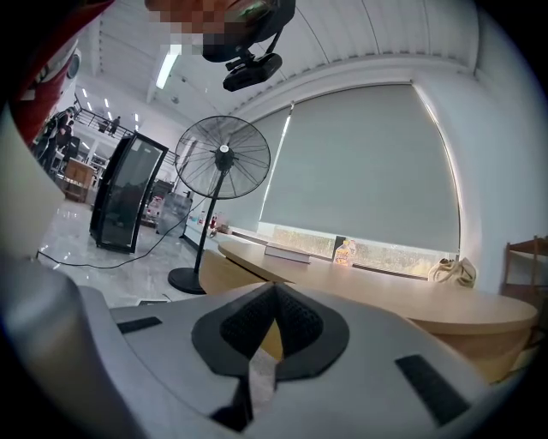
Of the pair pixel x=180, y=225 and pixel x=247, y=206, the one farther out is pixel x=180, y=225.
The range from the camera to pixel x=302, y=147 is 133 cm.
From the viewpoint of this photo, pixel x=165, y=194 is 188 cm away.
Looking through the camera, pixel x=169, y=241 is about 172 cm away.
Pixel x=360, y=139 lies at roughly 96 cm from the camera.
